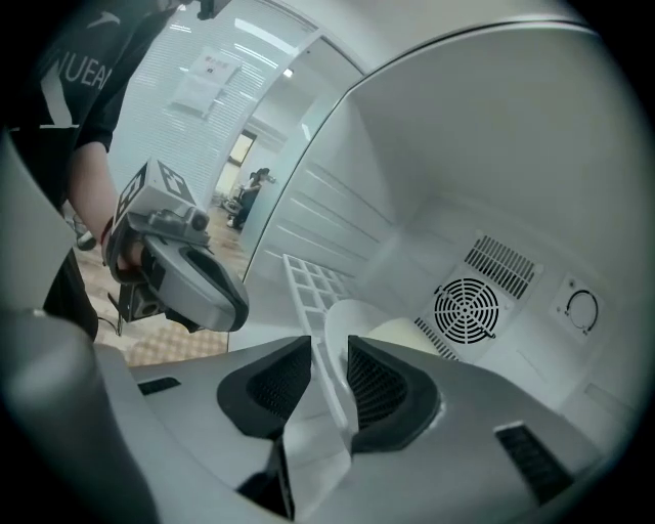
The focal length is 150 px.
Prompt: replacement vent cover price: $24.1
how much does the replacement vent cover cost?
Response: $24.1

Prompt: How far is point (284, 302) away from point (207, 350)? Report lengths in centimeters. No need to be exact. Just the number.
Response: 18

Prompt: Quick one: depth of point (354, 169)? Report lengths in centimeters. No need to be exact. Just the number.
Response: 19

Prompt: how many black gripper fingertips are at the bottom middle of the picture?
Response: there are two black fingertips.

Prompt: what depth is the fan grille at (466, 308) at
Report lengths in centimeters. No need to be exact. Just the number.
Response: 15

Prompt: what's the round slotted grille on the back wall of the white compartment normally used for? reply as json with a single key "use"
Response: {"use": "letting air flow through while covering a fan or vent"}

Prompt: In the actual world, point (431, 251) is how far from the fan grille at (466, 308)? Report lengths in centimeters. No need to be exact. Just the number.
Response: 10

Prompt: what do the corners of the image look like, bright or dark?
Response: the corners are dark, almost black.

